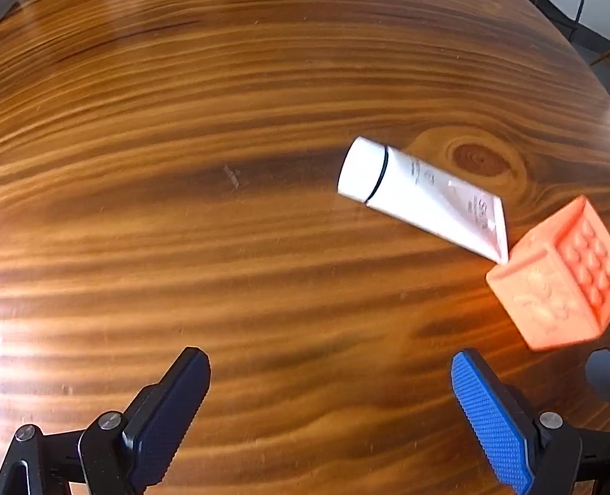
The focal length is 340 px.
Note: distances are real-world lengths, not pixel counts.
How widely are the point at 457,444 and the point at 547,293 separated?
8.2 cm

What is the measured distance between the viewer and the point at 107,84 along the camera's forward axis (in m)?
0.182

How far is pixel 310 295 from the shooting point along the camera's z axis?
14.6cm

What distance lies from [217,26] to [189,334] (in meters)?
0.220

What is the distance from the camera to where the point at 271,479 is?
0.116m

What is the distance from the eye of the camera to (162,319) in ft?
0.446

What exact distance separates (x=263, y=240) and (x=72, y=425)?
13.1cm

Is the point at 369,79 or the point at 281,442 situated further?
the point at 369,79

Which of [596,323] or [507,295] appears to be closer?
[596,323]

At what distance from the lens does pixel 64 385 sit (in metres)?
0.119

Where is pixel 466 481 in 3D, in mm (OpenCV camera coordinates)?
(76, 114, 119)

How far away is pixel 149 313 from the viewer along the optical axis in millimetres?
136

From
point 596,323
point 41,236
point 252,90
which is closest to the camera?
point 596,323

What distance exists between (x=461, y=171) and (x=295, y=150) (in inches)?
3.88

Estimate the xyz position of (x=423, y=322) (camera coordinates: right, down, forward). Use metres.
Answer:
(0.055, 0.035, 0.146)

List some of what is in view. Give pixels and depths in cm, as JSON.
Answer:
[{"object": "table", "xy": [172, 136], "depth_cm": 17.0}]

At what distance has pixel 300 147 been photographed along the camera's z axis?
17.4 centimetres

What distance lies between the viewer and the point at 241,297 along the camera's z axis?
0.470 ft
